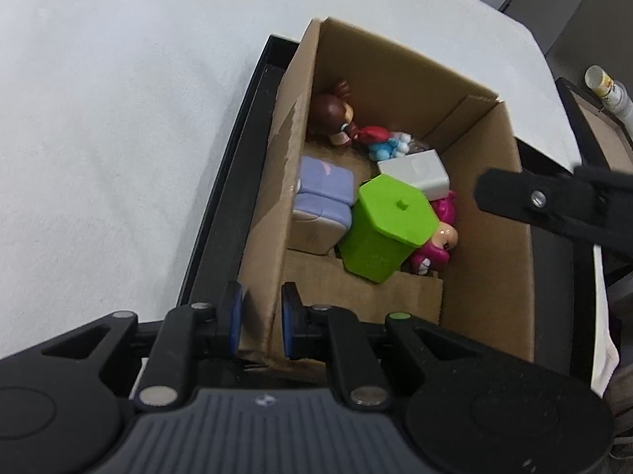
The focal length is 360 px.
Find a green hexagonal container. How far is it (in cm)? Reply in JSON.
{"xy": [389, 230], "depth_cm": 18.8}
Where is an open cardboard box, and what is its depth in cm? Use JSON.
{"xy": [486, 250], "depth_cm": 19.6}
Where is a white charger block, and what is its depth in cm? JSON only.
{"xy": [413, 172], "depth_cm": 22.9}
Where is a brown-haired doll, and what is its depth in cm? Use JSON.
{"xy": [333, 114], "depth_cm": 23.2}
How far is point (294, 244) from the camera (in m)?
0.215
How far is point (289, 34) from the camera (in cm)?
33.5
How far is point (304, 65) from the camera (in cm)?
18.1
